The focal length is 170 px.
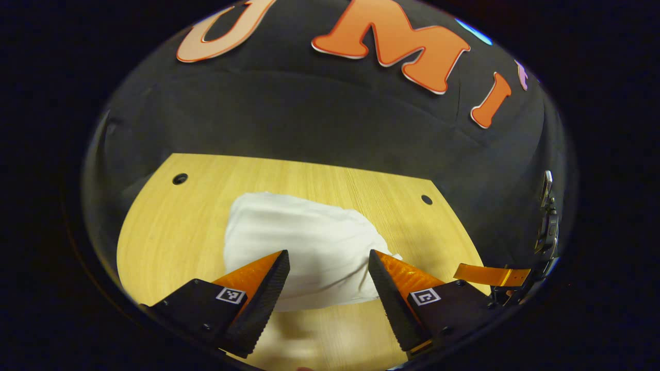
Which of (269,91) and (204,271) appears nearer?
(204,271)

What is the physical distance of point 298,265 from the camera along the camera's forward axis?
0.232 m

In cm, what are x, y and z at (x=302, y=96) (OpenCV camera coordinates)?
(-5.6, -21.1, 27.8)

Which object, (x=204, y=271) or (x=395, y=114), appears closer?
(x=204, y=271)

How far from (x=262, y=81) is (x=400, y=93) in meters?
0.281

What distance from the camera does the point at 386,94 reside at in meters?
0.271

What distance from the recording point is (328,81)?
0.250 meters

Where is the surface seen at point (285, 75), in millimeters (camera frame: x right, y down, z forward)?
(-84, -244, 233)

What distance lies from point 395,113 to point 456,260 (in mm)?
439

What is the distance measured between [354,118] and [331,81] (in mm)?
108

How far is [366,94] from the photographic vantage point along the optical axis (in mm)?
274

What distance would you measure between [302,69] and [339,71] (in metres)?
0.068

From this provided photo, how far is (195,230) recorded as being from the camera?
22.6 cm

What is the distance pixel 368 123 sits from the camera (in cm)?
33.8

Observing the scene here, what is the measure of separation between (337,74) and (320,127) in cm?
14.3

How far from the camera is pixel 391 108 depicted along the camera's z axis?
0.990 feet

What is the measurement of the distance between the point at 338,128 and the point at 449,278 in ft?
1.570

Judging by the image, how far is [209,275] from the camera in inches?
6.81

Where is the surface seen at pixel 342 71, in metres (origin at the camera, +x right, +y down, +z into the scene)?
(0.022, -0.247, 0.232)

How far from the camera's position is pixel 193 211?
25.4 cm
